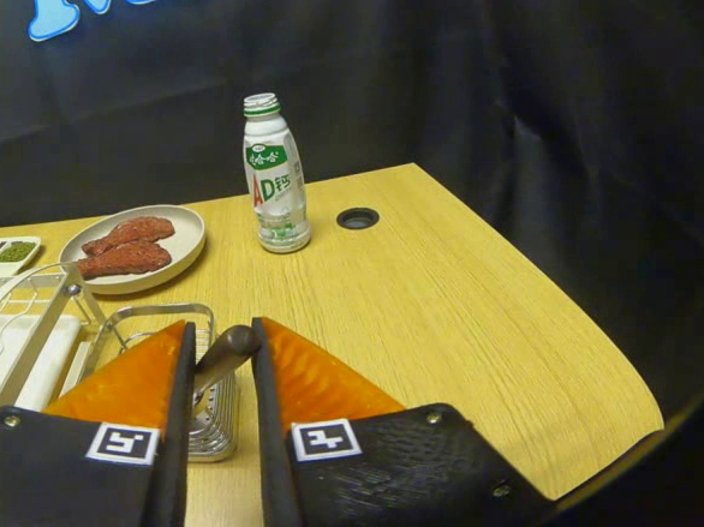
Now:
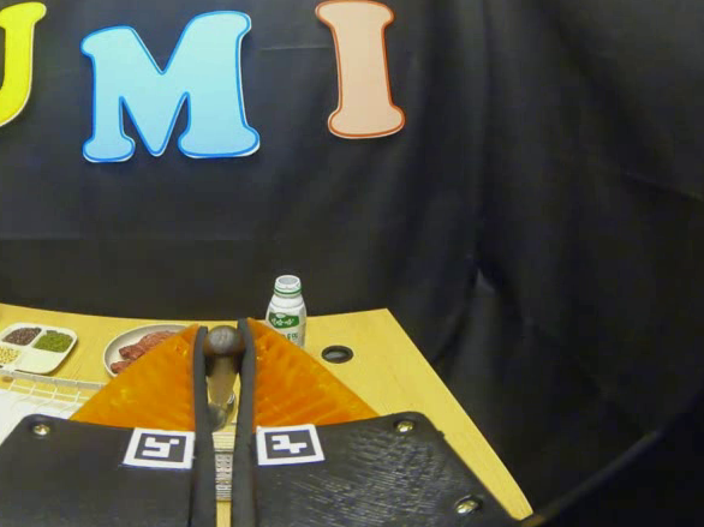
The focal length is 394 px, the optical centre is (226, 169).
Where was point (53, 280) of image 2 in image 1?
[21, 188]
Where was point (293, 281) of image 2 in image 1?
[266, 97]
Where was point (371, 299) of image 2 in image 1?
[392, 154]
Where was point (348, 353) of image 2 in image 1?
[374, 217]
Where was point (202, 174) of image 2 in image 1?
[154, 20]
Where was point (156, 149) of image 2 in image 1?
[101, 6]
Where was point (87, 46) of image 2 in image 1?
out of view
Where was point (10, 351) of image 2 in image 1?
out of view
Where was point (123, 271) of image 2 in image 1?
[90, 160]
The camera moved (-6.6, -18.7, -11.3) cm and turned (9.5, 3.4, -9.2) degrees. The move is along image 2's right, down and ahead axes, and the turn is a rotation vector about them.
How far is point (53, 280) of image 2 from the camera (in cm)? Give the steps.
Same point in image 1: (21, 188)
Lens distortion: too large to triangulate
Estimated depth ≈ 75.0 cm
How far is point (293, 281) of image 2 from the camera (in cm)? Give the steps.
Same point in image 1: (266, 97)
Lens distortion: too large to triangulate
Estimated depth ≈ 51.3 cm
